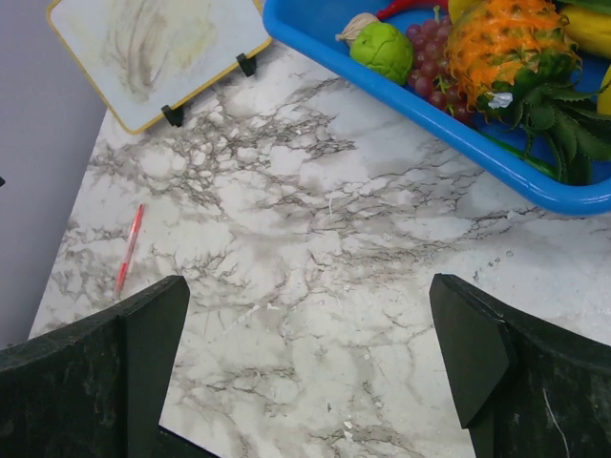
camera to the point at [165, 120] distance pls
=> Roughly 27.2 inches.
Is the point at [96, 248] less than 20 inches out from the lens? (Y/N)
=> N
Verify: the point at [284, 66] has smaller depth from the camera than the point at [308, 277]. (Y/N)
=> N
